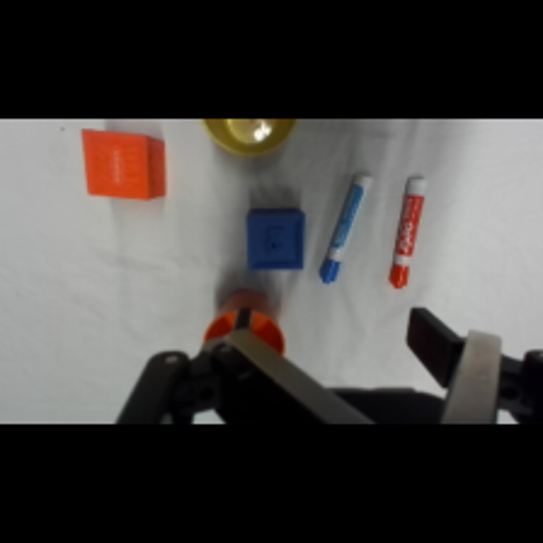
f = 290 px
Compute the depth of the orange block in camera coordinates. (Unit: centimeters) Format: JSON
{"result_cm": 26.8}
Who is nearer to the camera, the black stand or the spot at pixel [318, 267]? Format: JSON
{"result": null}
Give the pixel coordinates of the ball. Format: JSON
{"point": null}
